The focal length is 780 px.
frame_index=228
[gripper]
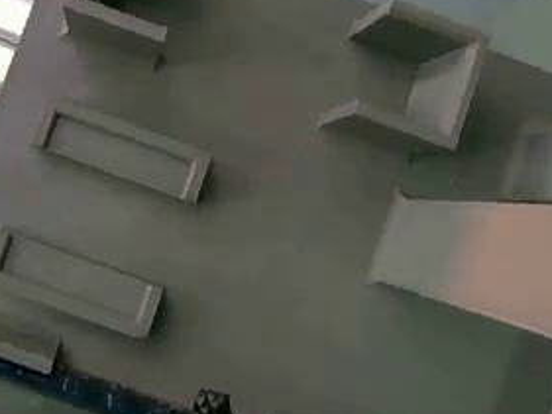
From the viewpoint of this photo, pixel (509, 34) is 29.6 centimetres away.
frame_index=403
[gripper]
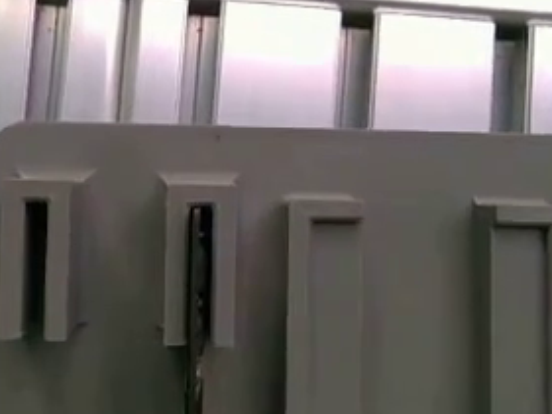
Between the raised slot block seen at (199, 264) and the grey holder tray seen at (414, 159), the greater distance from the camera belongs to the grey holder tray.
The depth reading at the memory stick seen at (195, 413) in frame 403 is 18.1 centimetres.
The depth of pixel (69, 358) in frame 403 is 18.9 centimetres.
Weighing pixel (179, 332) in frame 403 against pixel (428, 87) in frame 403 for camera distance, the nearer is pixel (179, 332) in frame 403.
